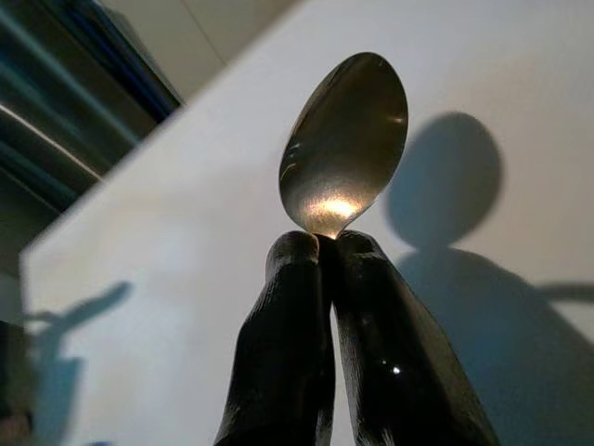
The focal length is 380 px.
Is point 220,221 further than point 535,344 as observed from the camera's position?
Yes

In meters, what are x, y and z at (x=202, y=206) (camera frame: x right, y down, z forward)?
(-0.050, -0.006, 0.204)

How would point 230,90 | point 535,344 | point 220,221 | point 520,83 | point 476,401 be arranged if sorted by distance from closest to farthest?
point 476,401 → point 535,344 → point 520,83 → point 220,221 → point 230,90

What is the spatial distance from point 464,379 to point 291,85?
20.7 cm

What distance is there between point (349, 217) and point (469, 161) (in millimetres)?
65

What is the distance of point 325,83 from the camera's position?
114mm

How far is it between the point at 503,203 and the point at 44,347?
0.225 metres

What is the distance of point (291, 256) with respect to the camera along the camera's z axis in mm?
85

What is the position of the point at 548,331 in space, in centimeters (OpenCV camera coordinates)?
(6.9, 3.1, 10.1)

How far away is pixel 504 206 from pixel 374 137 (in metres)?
0.054

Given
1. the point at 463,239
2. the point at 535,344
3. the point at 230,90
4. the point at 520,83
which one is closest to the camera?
the point at 535,344

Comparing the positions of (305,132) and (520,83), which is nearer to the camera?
(305,132)

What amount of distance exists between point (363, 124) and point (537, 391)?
8.5 cm

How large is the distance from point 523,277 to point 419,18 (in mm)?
167

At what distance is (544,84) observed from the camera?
149 millimetres

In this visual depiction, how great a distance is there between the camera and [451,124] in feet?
0.518

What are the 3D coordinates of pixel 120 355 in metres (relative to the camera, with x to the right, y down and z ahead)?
(-0.078, 0.062, 0.167)

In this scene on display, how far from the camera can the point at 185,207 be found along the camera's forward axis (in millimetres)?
210

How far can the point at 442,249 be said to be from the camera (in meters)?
0.127

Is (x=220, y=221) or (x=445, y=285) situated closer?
(x=445, y=285)

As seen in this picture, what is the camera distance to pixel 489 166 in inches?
5.44

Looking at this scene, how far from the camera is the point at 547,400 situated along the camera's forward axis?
9.3 cm

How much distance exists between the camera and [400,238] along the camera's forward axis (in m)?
0.136
